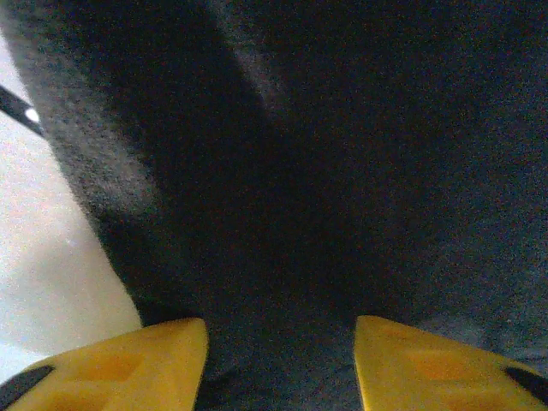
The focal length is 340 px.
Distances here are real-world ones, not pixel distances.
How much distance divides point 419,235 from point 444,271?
1.8 cm

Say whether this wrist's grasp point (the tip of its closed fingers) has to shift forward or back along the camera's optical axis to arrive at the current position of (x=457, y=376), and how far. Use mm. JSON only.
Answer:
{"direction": "back", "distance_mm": 25}

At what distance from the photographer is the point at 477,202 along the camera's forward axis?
8.9 cm

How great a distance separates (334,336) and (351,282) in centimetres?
2.1

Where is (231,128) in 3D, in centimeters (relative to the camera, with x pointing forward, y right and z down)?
(6.8, -0.8, -1.6)

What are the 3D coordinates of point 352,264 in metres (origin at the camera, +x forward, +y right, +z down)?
(0.091, 0.021, 0.015)

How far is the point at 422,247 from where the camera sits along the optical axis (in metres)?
0.09

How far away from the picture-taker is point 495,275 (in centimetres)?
10.4

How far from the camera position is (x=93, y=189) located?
6.8 cm

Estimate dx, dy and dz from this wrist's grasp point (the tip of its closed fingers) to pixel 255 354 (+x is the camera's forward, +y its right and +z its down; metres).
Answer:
(0.007, -0.006, 0.009)

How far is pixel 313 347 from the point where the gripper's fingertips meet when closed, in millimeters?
18

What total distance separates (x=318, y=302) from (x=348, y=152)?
4.4cm

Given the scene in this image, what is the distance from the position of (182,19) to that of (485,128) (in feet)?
0.23

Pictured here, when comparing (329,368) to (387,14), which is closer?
(387,14)

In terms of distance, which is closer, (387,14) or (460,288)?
(387,14)

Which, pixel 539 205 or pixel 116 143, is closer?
pixel 116 143

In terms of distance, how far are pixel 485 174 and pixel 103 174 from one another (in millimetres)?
90

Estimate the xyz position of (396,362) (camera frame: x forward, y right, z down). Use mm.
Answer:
(67, 24, 31)

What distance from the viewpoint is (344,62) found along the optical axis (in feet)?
0.22

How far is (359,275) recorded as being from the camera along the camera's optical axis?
0.09 m

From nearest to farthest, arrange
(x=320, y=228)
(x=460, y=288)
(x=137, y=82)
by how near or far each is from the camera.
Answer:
(x=137, y=82) < (x=320, y=228) < (x=460, y=288)

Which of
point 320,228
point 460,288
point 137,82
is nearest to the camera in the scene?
point 137,82

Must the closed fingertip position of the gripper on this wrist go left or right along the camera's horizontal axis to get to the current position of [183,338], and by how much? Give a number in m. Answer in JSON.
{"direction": "left", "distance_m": 0.022}

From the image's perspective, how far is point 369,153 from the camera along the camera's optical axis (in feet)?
0.25

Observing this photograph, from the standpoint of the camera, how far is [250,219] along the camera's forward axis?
79mm

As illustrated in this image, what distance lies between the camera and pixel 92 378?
64 millimetres

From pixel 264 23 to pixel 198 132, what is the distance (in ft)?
0.08
